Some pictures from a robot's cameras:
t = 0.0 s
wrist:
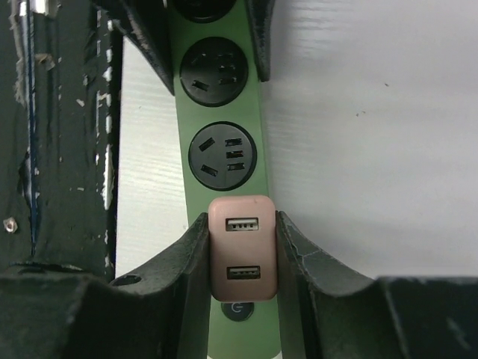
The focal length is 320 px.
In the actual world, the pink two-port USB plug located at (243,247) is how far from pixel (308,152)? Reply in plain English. That's roughly 105 millimetres.
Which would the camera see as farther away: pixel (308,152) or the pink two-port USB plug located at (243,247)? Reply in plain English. The more distant is pixel (308,152).
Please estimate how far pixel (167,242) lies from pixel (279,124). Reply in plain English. I'd say 116 millimetres.
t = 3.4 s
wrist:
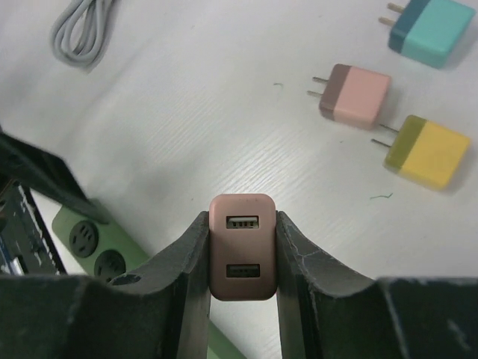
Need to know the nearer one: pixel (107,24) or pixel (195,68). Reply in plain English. The nearer one is pixel (195,68).
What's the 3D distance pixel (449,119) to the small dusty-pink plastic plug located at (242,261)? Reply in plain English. Just about 215 millimetres.
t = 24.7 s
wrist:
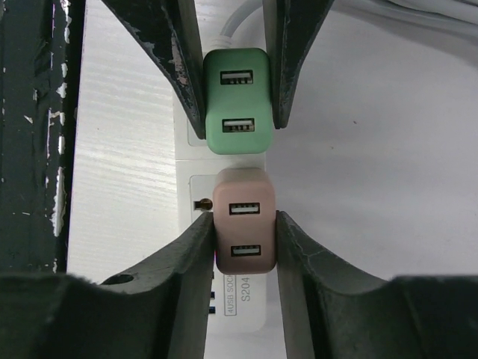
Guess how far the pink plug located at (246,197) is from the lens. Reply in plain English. 132 millimetres or so.
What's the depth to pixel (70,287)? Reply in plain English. Close to 34 millimetres.
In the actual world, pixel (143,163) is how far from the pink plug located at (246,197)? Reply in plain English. About 101 millimetres.
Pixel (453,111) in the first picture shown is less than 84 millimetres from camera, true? No.
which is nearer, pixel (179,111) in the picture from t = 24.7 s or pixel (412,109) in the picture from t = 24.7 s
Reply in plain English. Pixel (179,111) in the picture from t = 24.7 s.
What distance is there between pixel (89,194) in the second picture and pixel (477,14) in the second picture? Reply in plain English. ~403 millimetres
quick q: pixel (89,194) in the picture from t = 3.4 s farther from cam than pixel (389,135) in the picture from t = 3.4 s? Yes.
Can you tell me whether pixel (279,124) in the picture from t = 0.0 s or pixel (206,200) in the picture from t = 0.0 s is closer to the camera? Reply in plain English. Pixel (206,200) in the picture from t = 0.0 s is nearer.
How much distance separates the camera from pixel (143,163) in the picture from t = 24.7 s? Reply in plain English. I'd estimate 208 millimetres.
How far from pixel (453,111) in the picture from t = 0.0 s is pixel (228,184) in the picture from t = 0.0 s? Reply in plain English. ~143 millimetres
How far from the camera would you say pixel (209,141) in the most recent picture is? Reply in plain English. Approximately 125 millimetres.
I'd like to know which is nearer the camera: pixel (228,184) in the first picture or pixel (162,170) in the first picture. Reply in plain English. Looks like pixel (228,184) in the first picture.
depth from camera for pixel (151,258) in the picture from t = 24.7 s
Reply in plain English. 91 millimetres, roughly.
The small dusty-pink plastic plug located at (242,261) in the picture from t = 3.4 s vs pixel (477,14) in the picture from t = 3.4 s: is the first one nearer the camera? Yes.
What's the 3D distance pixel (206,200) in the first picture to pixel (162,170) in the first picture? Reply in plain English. Around 63 millimetres.
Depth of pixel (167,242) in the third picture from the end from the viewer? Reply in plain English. I'd estimate 237 millimetres.
